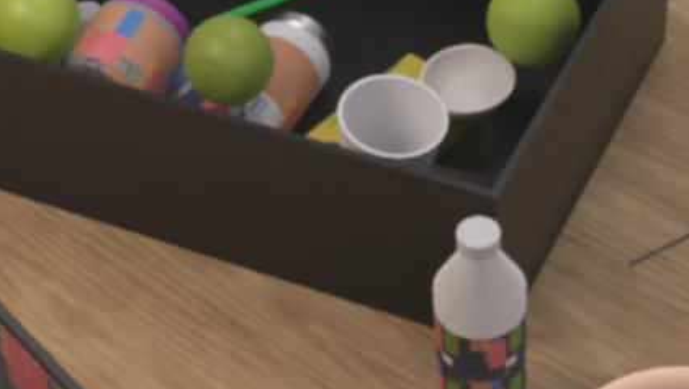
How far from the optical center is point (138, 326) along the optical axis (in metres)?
1.438

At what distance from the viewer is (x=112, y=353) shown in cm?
141.9

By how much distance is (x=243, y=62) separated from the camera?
1447 mm

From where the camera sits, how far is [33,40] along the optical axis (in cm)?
146.9

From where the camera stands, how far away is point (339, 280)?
4.679ft

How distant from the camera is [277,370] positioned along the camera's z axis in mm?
1395

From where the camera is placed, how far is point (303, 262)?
1432 mm

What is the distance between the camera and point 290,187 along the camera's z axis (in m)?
1.372
